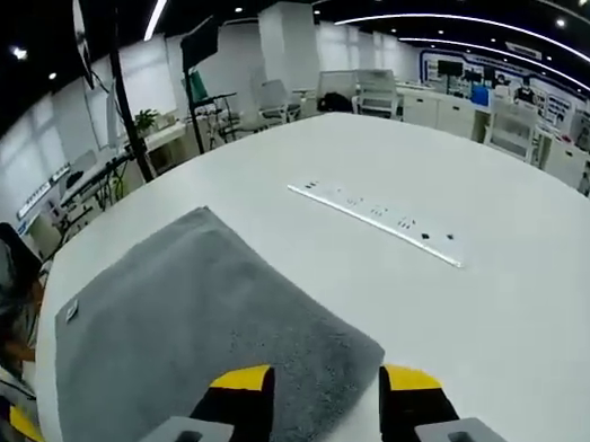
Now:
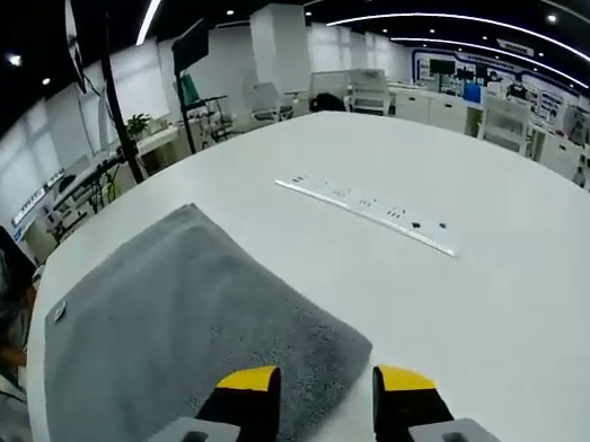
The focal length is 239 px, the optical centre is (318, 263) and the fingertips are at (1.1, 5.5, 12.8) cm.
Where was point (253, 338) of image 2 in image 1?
[274, 344]
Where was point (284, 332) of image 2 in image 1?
[304, 338]
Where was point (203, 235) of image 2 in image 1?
[218, 238]
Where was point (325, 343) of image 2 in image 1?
[343, 349]
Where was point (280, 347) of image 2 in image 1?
[300, 353]
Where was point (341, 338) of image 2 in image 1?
[356, 345]
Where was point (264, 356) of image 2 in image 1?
[285, 361]
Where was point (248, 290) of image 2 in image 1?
[267, 296]
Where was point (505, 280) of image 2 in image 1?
[507, 290]
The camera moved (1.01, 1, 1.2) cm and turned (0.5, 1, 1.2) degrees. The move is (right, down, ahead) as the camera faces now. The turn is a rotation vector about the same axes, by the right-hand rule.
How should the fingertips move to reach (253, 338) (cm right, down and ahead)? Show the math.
Match in image 1: (274, 344)
Lens distortion: too large to triangulate
Estimated depth ≈ 17.3 cm
Right of the camera ≈ -5.1 cm
Down from the camera ≈ 5.8 cm
Offset = (right, down, depth) - fingertips = (-5.1, 5.8, 17.3) - (1.1, 5.5, 12.8) = (-6.2, 0.3, 4.5) cm
Would closing now pinch that exact spot? no
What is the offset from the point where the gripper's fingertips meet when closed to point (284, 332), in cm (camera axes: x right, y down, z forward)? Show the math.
Match in image 1: (304, 338)
Lens distortion: too large to triangulate
Estimated depth ≈ 17.5 cm
Right of the camera ≈ -2.6 cm
Down from the camera ≈ 5.2 cm
Offset = (right, down, depth) - fingertips = (-2.6, 5.2, 17.5) - (1.1, 5.5, 12.8) = (-3.7, -0.3, 4.7) cm
Would closing now pinch that exact spot? no
